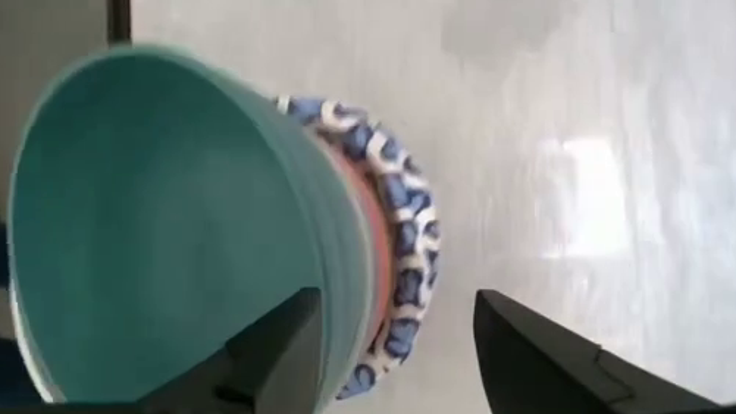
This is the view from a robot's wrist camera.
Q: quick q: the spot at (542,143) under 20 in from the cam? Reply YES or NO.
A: YES
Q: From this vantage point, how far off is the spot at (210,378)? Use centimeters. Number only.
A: 6.3
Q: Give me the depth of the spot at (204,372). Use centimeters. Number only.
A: 6.4
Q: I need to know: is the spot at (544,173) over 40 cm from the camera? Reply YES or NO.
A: NO
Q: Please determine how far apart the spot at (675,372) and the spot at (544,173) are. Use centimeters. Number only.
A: 14.4
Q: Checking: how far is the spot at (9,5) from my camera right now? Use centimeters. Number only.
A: 143.1
